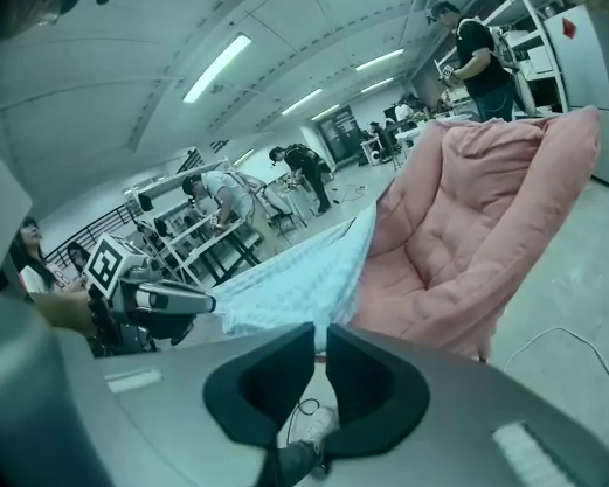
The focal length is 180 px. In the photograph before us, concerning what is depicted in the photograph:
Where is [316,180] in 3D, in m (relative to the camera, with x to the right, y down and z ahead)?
(0.188, -1.078, 2.880)

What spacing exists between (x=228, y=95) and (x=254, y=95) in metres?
0.532

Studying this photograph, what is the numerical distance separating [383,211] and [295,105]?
4456 millimetres

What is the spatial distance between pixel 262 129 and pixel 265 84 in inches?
88.10

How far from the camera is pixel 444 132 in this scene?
1.387 feet

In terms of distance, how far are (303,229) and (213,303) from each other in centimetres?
276.7

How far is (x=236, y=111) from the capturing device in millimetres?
3055

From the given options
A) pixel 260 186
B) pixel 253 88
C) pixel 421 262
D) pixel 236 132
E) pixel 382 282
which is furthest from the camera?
pixel 236 132

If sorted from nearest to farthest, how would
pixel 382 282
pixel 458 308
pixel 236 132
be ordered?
pixel 458 308 < pixel 382 282 < pixel 236 132

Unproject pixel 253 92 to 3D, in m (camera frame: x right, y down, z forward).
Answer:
(-1.107, -2.981, 2.808)

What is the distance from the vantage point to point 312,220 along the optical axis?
3172mm

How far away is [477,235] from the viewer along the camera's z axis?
0.987ft

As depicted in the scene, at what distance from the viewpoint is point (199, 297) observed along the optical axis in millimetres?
220

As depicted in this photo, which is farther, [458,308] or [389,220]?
[389,220]

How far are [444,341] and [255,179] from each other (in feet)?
6.313

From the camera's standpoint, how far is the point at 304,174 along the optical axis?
9.237 feet

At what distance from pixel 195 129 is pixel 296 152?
238.2 cm

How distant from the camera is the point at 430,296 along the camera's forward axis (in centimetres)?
25.9

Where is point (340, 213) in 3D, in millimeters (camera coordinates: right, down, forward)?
(574, -486, 2723)

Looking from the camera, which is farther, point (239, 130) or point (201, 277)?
point (239, 130)

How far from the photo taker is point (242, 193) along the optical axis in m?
1.691

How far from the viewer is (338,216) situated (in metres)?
2.640
